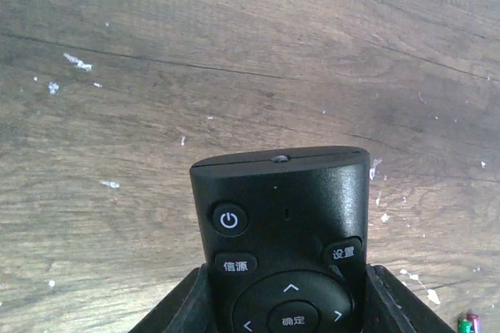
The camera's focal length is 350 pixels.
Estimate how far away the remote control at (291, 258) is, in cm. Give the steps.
Physical size ≈ 3.7 cm
Edge pixels: (205, 258), (365, 258)
Apparent size = 365 - 205 = 160 px
Distance from the camera = focal length × physical size / apparent size = 350 × 3.7 / 160 = 8.1 cm
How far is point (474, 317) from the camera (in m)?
0.366
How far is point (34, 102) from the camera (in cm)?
18.2
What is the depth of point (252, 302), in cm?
8.1
